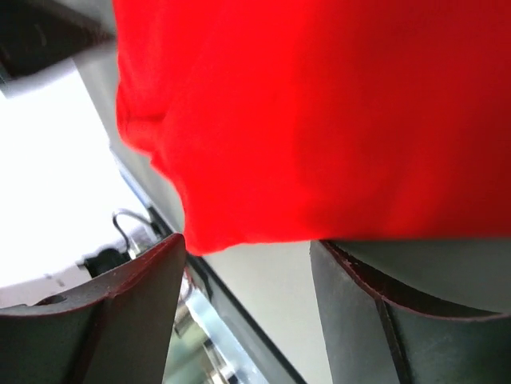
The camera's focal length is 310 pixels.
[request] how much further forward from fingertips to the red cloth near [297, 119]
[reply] Roughly 1.6 centimeters.
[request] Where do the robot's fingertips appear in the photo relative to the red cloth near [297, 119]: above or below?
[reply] In the photo, the robot's fingertips are below the red cloth near [297, 119].
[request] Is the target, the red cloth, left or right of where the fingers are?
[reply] The answer is right.
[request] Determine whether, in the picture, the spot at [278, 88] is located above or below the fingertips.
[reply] The spot at [278, 88] appears above the fingertips in the picture.
